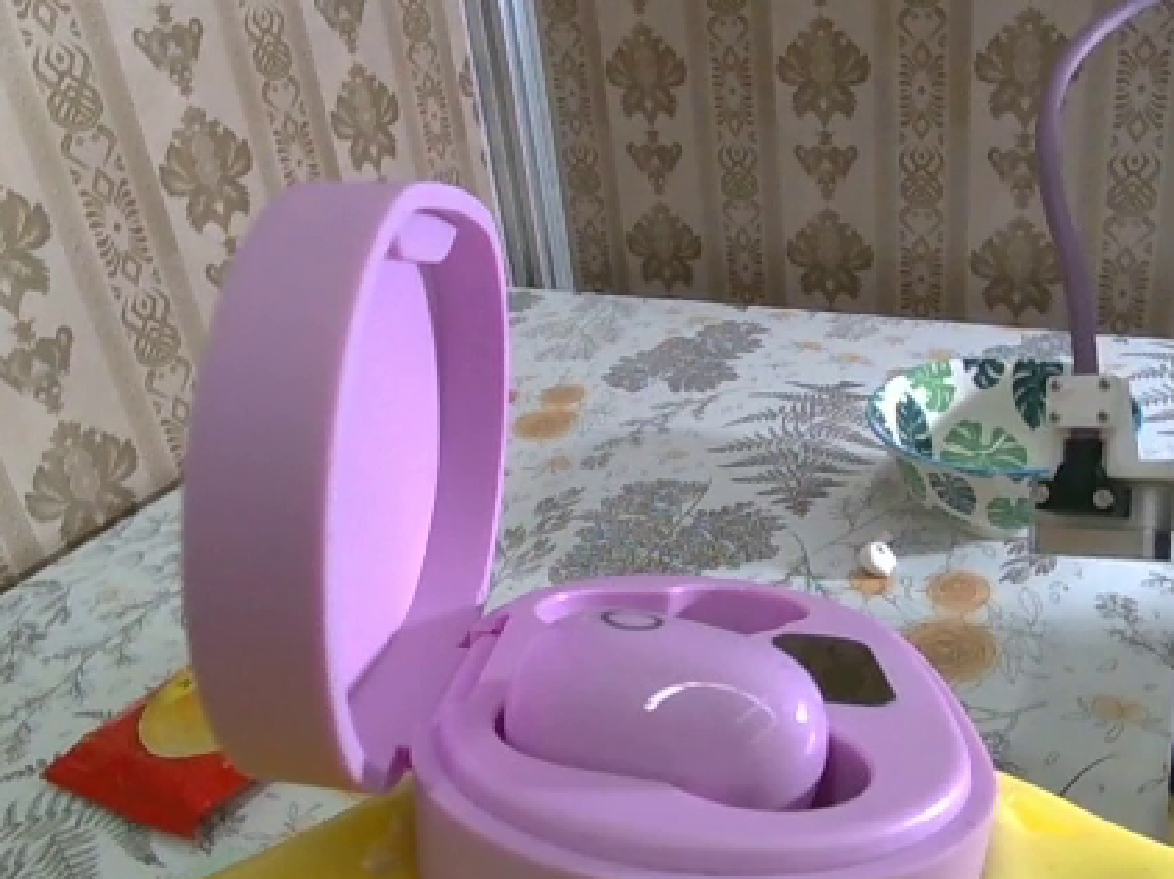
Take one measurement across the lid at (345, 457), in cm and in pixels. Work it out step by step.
Physical size ≈ 4.5 cm
Opposite edges: (322, 782), (365, 180)
Apparent size = √((365 − 322)² + (782 − 180)²) = 604 px
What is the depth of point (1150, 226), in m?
0.710
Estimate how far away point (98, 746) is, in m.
0.409
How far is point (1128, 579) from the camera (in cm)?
46.5
